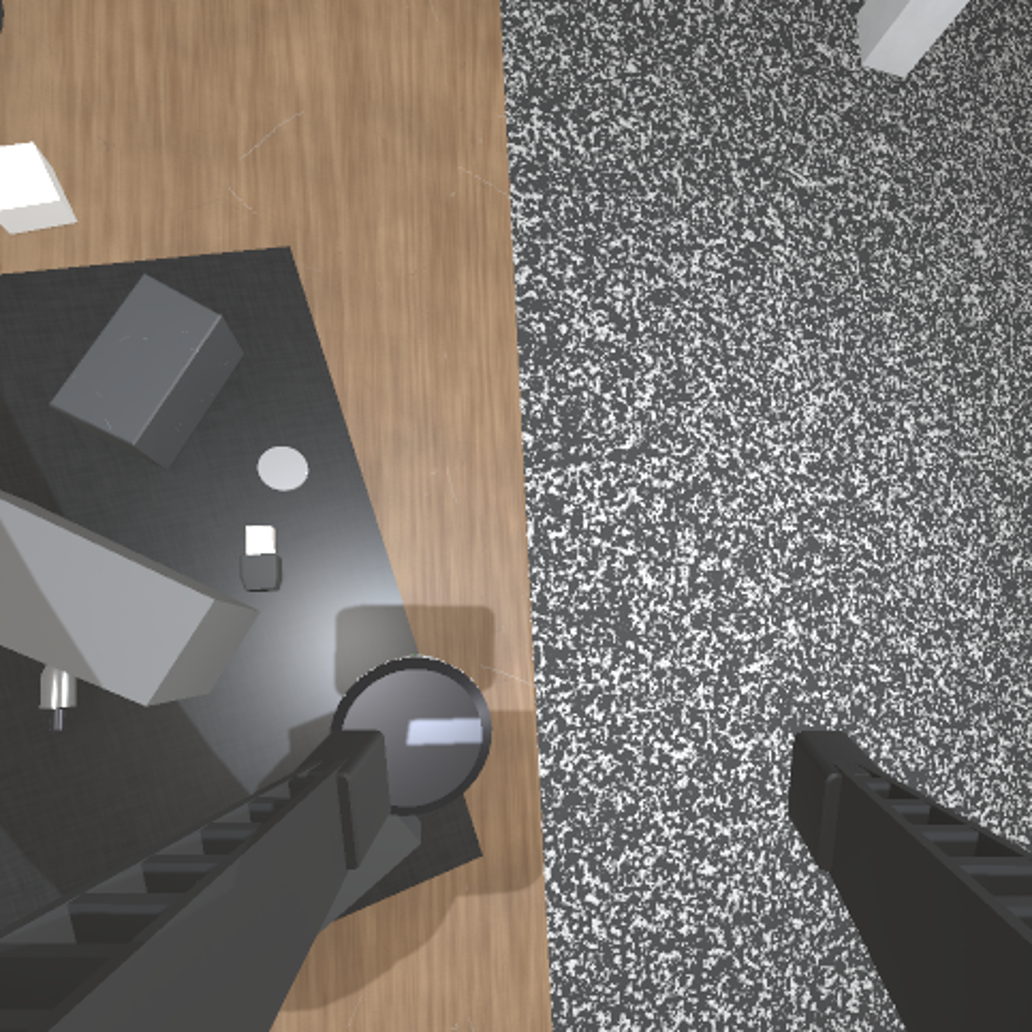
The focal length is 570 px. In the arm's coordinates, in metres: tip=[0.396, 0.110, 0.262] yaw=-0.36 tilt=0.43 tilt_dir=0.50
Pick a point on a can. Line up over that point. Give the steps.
Can: pixel (421, 729)
Spot straight below the gripper: (476, 692)
Offset right in the picture ≈ -0.031 m
Offset up in the picture ≈ -0.002 m
Picture right, in the arm's axes = (cos(yaw), sin(yaw)) = (cos(-0.36), sin(-0.36)) = (0.936, -0.352)
Picture up, in the arm's axes = (-sin(yaw), cos(yaw)) = (0.352, 0.936)
Move = offset right * picture right + offset up * picture up = -0.031 * (0.936, -0.352) + (-0.002) * (0.352, 0.936) = (-0.030, 0.009) m
Target = tip + move = (0.396, 0.110) + (-0.030, 0.009) = (0.366, 0.119) m
Length of the move = sqrt((-0.030)^2 + 0.009^2) = 0.031 m
Lined up before the move (within 0.02 m)? 0.031 >= 0.02, so no
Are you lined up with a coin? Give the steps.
Coin: pixel (283, 468)
Spot straight below the gripper: (476, 692)
Offset right in the picture ≈ -0.106 m
Offset up in the picture ≈ 0.123 m
Picture right, in the arm's axes = (cos(yaw), sin(yaw)) = (cos(-0.36), sin(-0.36)) = (0.936, -0.352)
Picture up, in the arm's axes = (-sin(yaw), cos(yaw)) = (0.352, 0.936)
Move = offset right * picture right + offset up * picture up = -0.106 * (0.936, -0.352) + 0.123 * (0.352, 0.936) = (-0.056, 0.152) m
Target = tip + move = (0.396, 0.110) + (-0.056, 0.152) = (0.340, 0.262) m
Length of the move = sqrt((-0.056)^2 + 0.152^2) = 0.162 m
Lined up (within 0.02 m)? 0.162 >= 0.02, so no
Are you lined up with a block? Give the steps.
Block: pixel (105, 607)
Spot straight below the gripper: (476, 692)
Offset right in the picture ≈ -0.150 m
Offset up in the picture ≈ 0.041 m
Picture right, in the arm's axes = (cos(yaw), sin(yaw)) = (cos(-0.36), sin(-0.36)) = (0.936, -0.352)
Picture up, in the arm's axes = (-sin(yaw), cos(yaw)) = (0.352, 0.936)
Move = offset right * picture right + offset up * picture up = -0.150 * (0.936, -0.352) + 0.041 * (0.352, 0.936) = (-0.126, 0.091) m
Target = tip + move = (0.396, 0.110) + (-0.126, 0.091) = (0.270, 0.201) m
Length of the move = sqrt((-0.126)^2 + 0.091^2) = 0.155 m
Lined up (within 0.02 m)? 0.155 >= 0.02, so no
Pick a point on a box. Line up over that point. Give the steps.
Box: pixel (150, 372)
Spot straight below the gripper: (476, 692)
Offset right in the picture ≈ -0.154 m
Offset up in the picture ≈ 0.151 m
Picture right, in the arm's axes = (cos(yaw), sin(yaw)) = (cos(-0.36), sin(-0.36)) = (0.936, -0.352)
Picture up, in the arm's axes = (-sin(yaw), cos(yaw)) = (0.352, 0.936)
Move = offset right * picture right + offset up * picture up = -0.154 * (0.936, -0.352) + 0.151 * (0.352, 0.936) = (-0.091, 0.196) m
Target = tip + move = (0.396, 0.110) + (-0.091, 0.196) = (0.305, 0.306) m
Length of the move = sqrt((-0.091)^2 + 0.196^2) = 0.216 m
Lined up before the move (within 0.02 m)? 0.216 >= 0.02, so no
